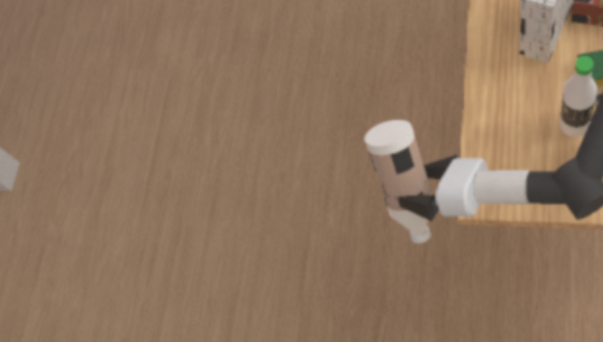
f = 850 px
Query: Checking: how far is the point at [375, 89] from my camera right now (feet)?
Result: 8.6 ft
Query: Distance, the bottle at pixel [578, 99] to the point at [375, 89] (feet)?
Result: 3.9 ft
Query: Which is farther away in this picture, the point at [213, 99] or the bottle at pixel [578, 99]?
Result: The point at [213, 99]
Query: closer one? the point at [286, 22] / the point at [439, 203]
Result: The point at [439, 203]
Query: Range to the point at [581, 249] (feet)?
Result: 7.5 ft
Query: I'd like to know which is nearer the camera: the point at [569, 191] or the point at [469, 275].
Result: The point at [569, 191]
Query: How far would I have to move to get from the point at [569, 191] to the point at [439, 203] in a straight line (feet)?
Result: 0.6 ft
